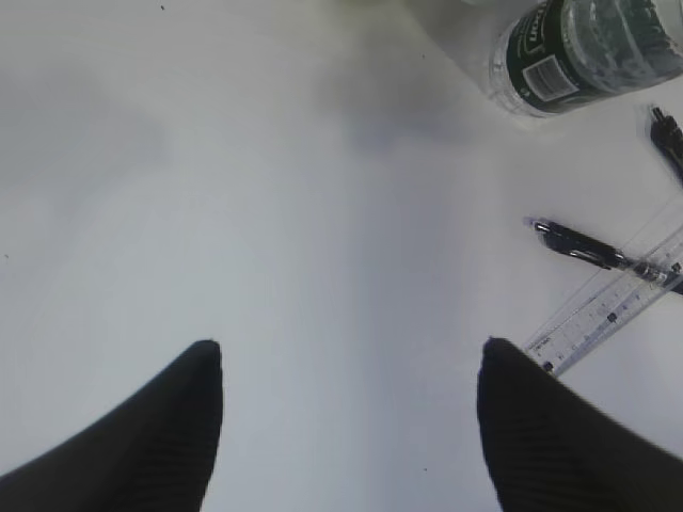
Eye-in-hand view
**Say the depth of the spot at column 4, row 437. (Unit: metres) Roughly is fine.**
0.29m

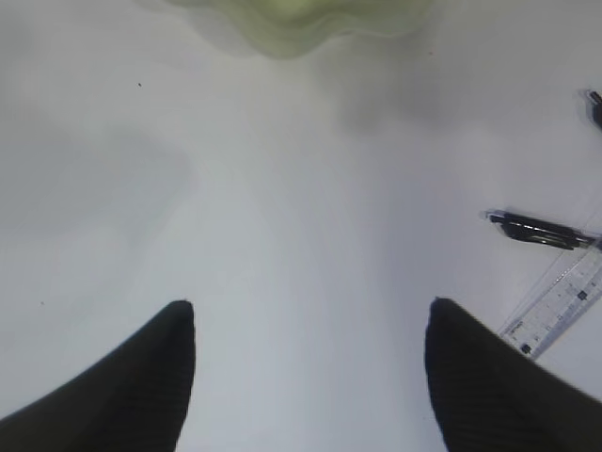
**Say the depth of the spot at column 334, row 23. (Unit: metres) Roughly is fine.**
0.30m

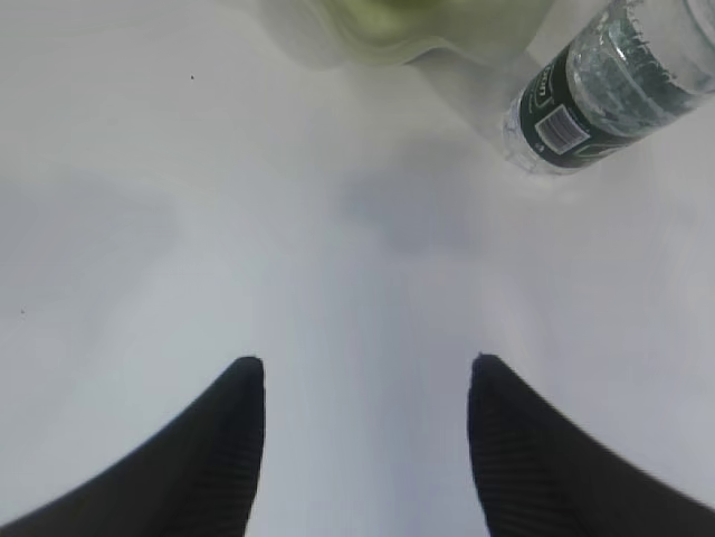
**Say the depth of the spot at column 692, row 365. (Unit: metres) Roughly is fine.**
0.34m

